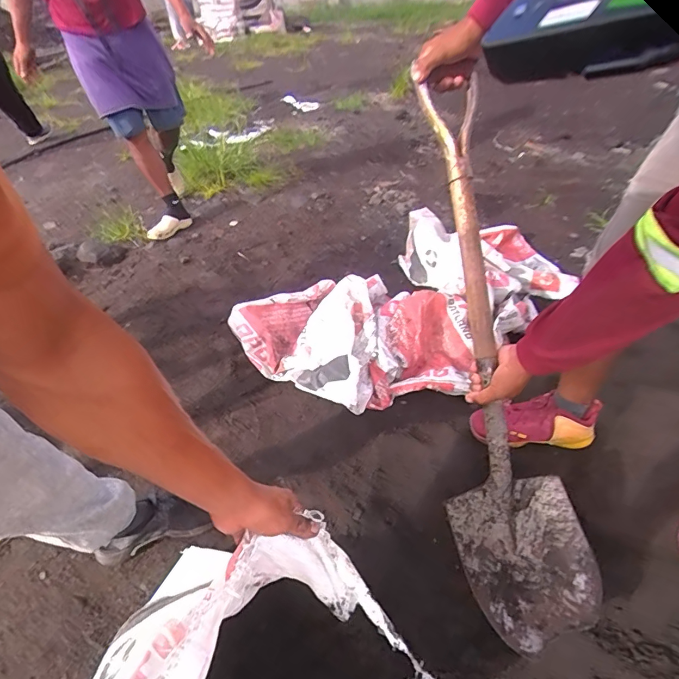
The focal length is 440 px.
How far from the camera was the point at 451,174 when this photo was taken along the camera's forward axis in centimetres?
74.7

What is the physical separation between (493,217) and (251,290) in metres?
1.463

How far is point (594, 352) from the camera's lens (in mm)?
588

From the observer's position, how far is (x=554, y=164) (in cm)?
252.8

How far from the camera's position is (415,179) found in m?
2.569

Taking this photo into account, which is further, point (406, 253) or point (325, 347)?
point (406, 253)

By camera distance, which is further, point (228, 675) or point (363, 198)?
point (363, 198)

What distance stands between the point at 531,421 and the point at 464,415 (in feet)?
0.489

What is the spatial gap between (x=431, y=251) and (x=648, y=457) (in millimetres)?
853

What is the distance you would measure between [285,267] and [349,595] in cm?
141.4

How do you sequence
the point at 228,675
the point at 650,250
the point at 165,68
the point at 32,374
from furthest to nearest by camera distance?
the point at 165,68
the point at 228,675
the point at 650,250
the point at 32,374

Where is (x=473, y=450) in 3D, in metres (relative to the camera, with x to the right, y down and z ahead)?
(0.302, 0.249, 0.981)

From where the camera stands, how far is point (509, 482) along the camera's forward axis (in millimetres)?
763

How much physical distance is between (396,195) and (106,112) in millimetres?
1423

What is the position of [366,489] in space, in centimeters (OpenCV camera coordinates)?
(5.6, 31.3, 90.9)

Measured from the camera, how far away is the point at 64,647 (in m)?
0.756

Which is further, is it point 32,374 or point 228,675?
point 228,675

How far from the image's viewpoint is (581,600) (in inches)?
27.95

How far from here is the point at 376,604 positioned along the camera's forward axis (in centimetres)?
53.5

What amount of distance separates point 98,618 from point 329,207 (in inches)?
76.06

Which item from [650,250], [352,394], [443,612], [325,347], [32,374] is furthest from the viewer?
[325,347]

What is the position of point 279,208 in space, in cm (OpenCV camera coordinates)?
(-31.9, -70.4, 233.3)

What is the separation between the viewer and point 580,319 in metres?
0.592
